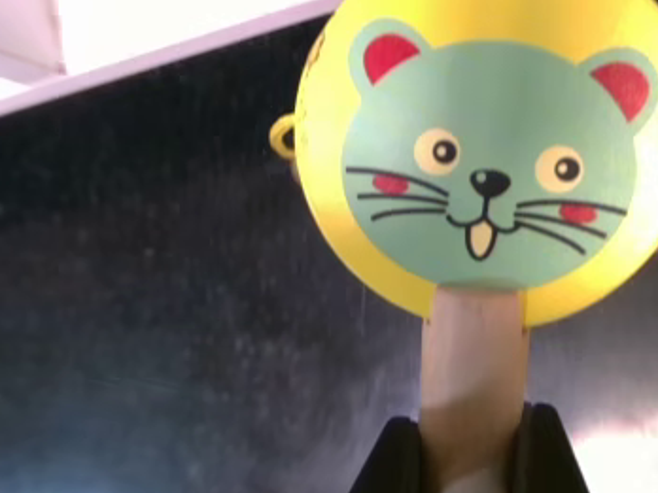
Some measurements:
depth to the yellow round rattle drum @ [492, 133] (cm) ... 7.5
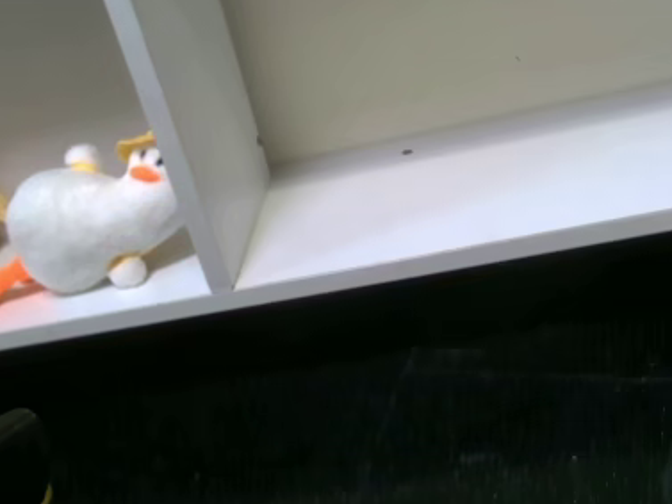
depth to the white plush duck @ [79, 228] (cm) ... 33.2
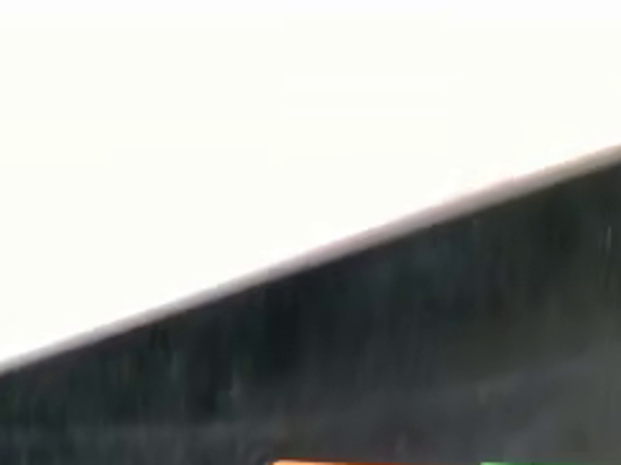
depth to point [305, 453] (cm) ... 27.7
